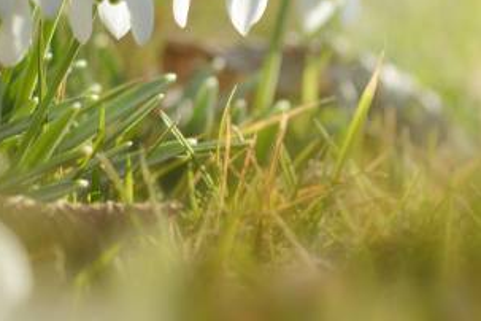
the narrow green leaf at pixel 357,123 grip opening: 3mm
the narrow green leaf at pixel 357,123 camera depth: 413mm
